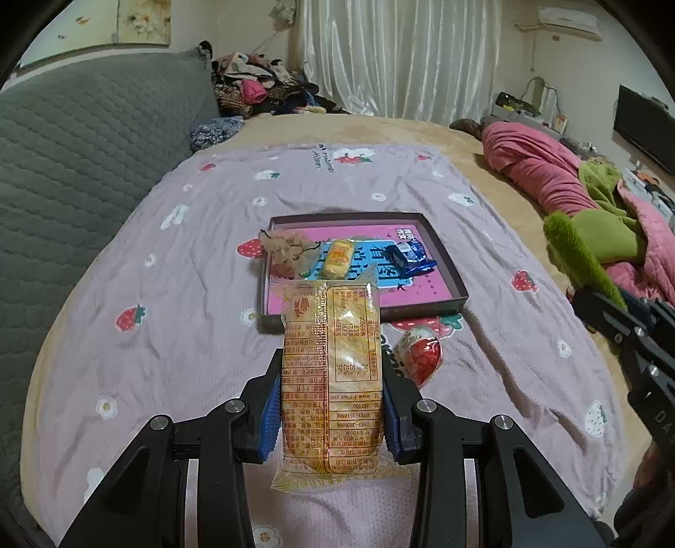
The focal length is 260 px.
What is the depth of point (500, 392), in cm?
27.1
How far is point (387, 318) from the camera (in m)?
0.36
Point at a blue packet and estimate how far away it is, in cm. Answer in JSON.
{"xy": [406, 256], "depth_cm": 42.0}
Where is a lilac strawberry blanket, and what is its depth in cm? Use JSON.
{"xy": [155, 331], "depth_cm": 32.1}
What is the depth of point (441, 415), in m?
0.07
